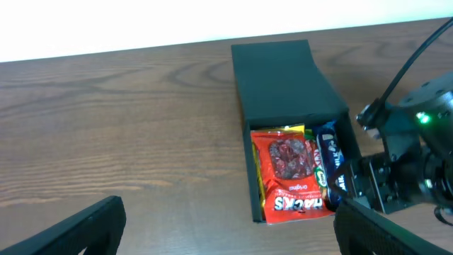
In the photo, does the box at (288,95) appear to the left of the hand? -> No.
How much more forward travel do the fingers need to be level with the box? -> 37.8 cm.
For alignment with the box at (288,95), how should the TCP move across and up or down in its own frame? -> 12.2 cm to the right; 7.6 cm down.
